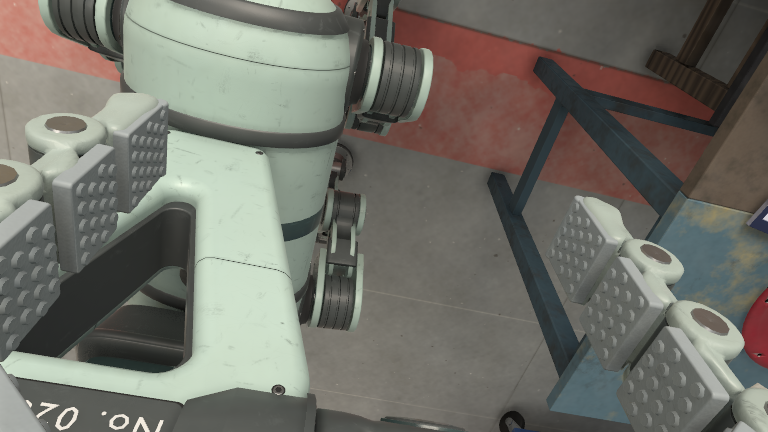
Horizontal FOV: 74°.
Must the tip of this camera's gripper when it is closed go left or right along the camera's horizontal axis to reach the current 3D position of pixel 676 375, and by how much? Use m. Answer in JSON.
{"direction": "right", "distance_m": 0.060}

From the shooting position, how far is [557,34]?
1.09 meters

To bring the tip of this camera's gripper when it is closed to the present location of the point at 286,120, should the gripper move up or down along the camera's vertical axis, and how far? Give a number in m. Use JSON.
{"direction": "up", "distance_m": 0.095}

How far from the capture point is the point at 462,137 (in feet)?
3.99

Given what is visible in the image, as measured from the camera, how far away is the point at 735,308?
629 mm

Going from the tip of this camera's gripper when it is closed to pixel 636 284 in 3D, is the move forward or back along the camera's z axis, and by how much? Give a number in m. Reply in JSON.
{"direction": "back", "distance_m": 0.032}

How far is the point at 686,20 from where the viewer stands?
1.08m

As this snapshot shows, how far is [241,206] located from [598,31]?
942 mm

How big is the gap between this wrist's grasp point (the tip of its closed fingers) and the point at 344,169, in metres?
1.04

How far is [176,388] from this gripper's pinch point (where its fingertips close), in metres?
0.21

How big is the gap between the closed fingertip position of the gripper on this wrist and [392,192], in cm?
114.6

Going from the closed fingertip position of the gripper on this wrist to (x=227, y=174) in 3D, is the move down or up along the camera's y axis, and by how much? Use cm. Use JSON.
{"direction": "up", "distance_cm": 3.1}

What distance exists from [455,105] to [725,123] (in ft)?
2.30

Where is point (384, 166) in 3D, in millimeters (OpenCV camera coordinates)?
(1, -121, 1255)

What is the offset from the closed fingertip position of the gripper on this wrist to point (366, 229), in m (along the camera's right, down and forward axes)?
(-0.043, 0.045, 1.203)

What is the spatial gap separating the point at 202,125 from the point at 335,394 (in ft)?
4.40

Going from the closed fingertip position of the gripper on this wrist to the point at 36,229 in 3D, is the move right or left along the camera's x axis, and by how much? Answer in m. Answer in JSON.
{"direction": "left", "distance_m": 0.055}

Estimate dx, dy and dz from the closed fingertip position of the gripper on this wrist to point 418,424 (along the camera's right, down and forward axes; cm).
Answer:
(2.3, 13.2, 15.2)

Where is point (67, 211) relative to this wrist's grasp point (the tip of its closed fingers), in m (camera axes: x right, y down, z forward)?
(-0.057, 0.009, -0.051)

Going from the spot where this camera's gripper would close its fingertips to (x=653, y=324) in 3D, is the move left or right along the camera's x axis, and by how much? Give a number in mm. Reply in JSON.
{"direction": "right", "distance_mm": 64}
